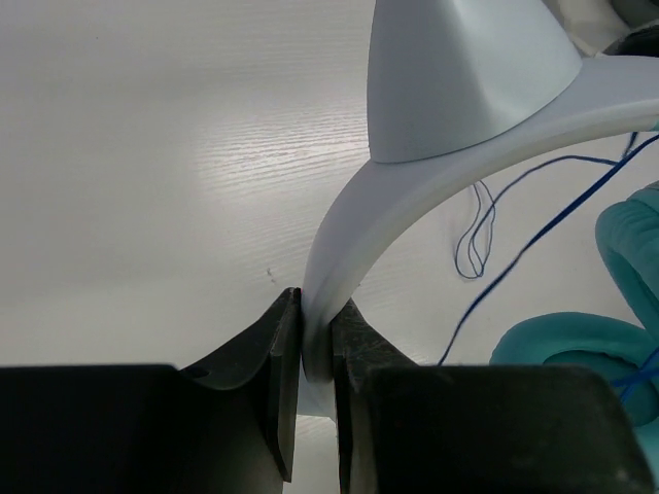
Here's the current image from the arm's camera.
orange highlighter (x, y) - Not visible.
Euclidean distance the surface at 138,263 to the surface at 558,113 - 28.7 cm.
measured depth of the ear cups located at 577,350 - 18.1 cm.
